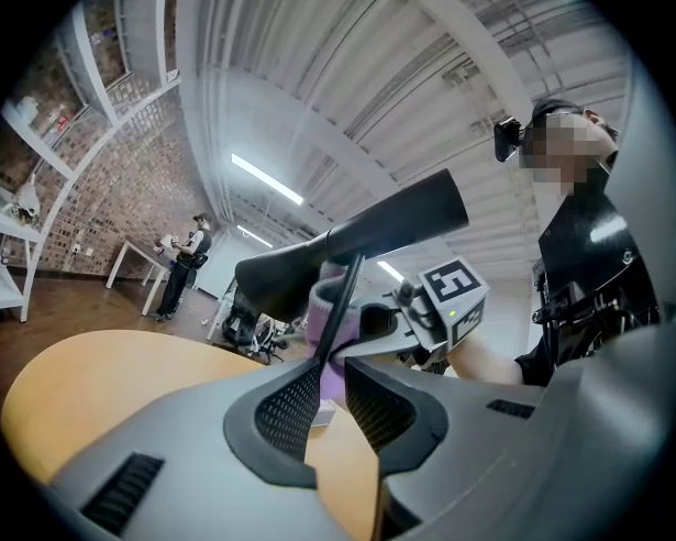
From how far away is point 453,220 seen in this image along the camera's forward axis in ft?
0.324

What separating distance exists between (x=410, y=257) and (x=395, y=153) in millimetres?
2264

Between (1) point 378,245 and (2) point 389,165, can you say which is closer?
(1) point 378,245

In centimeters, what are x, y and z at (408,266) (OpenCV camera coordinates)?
(166.2, -9.0, 375.1)

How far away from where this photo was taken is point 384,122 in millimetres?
1328

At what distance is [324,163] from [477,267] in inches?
127.26

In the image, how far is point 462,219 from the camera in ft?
0.315

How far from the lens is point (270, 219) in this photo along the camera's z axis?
4.151 m

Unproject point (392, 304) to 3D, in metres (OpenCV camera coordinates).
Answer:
(0.067, 0.041, 0.196)

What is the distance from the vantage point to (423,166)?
5.221ft

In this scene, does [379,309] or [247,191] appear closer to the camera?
[379,309]

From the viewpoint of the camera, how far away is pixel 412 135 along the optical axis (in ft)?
4.375

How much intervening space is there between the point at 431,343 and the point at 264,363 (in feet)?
9.368

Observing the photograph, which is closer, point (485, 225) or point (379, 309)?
point (379, 309)

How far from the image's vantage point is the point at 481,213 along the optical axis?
171.5 centimetres

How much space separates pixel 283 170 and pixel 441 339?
10.274 feet

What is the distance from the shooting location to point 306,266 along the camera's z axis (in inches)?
7.42

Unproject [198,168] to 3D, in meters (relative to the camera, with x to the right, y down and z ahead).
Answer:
(-2.495, -1.825, 2.142)

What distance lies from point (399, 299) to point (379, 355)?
0.076 metres

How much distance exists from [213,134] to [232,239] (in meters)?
3.461

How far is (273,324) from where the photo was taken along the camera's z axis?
2.113m

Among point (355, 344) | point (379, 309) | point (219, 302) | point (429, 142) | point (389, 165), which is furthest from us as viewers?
point (219, 302)

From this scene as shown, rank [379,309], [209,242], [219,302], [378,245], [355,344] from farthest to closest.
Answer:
[219,302] > [209,242] > [379,309] > [355,344] > [378,245]
